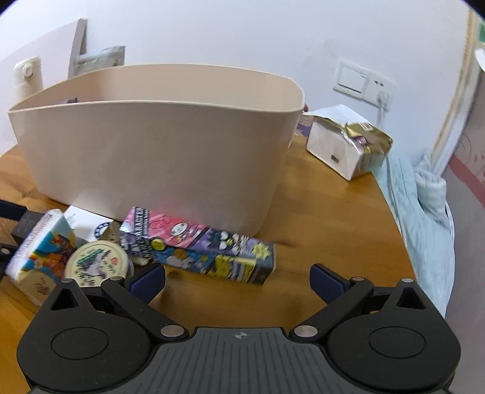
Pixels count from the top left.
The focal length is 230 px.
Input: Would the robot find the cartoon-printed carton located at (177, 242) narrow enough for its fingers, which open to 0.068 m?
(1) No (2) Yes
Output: 2
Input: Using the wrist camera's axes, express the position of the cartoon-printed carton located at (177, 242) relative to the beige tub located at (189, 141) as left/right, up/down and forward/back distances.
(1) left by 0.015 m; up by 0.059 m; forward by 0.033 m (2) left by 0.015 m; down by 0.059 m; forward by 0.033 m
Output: 2
